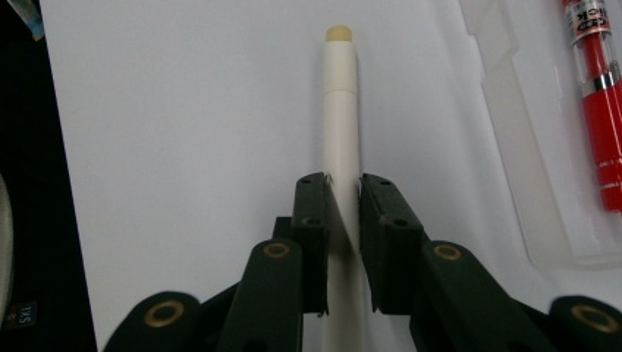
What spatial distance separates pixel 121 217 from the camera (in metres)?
0.11

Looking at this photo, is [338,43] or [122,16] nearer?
[338,43]

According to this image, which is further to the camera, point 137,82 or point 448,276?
point 137,82

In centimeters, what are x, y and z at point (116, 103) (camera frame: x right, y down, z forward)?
(-7.6, -2.8, 12.4)

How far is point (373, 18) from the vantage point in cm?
13.4

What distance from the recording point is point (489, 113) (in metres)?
0.12

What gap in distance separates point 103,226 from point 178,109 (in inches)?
1.98

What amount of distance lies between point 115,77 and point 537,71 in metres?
0.17

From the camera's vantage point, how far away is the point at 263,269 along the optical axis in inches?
2.42

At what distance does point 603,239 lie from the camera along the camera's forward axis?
0.366ft

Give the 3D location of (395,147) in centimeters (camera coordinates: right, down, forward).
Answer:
(3.2, -1.1, 12.0)

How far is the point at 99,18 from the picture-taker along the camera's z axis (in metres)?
0.13

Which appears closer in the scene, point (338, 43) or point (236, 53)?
point (338, 43)

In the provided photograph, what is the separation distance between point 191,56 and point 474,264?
0.12 metres

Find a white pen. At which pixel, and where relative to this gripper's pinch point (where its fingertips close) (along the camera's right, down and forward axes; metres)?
(341,94), offset (0.000, -0.031, -0.018)

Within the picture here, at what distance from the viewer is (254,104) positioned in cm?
12.4

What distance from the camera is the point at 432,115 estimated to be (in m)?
0.12
